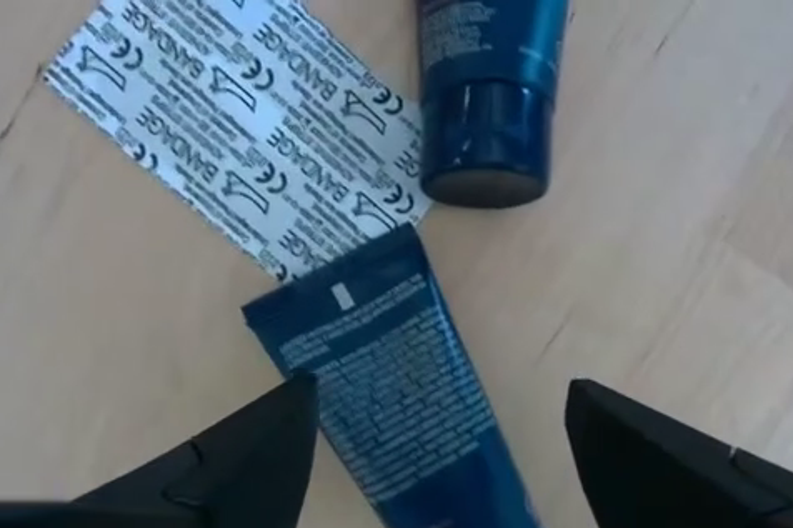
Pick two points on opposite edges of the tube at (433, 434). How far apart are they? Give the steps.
True size ≈ 3.5 cm
Opposite edges: (349, 471), (491, 410)
Apparent size = √((491 − 349)² + (471 − 410)²) = 155 px
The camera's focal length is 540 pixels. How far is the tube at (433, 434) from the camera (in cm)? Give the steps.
Distance from the camera = focal length × true size / apparent size = 540 × 3.5 / 155 = 12.2 cm
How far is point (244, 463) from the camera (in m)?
0.07
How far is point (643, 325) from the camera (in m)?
0.14
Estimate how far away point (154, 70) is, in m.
0.13
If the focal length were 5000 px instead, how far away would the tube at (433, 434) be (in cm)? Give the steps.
Distance from the camera = focal length × true size / apparent size = 5000 × 3.5 / 155 = 112.9 cm
